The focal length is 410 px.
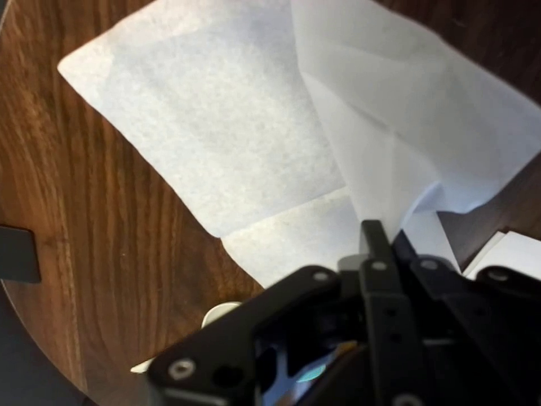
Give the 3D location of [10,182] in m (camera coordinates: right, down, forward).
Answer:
(-0.136, -0.011, 0.230)

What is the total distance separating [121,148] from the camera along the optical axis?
212mm

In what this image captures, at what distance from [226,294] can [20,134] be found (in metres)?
0.15

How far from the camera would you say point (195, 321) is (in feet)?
1.01

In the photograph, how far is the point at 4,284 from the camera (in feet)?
0.94

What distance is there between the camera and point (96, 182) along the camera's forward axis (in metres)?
0.23

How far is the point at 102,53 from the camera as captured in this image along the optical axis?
182 mm

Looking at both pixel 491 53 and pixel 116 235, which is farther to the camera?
pixel 116 235

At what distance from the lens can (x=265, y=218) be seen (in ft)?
0.78

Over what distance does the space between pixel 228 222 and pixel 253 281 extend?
56mm

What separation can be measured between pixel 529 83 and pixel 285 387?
0.17m

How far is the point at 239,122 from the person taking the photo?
0.560 ft

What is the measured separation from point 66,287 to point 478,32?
0.923 feet

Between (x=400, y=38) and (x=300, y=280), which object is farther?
(x=400, y=38)

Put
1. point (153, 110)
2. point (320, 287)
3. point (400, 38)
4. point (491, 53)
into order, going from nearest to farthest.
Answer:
point (320, 287) → point (400, 38) → point (491, 53) → point (153, 110)

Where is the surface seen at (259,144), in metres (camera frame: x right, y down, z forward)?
(-0.004, -0.025, 0.175)

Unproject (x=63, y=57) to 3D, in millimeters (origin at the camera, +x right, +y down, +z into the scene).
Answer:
(-88, -62, 184)

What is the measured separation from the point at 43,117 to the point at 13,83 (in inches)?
0.70

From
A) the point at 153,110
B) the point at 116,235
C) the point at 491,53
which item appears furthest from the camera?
the point at 116,235

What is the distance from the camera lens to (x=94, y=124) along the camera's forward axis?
20.4 cm

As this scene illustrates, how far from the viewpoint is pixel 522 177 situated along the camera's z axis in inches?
8.37

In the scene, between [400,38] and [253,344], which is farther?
[400,38]

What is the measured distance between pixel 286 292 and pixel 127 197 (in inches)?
5.85
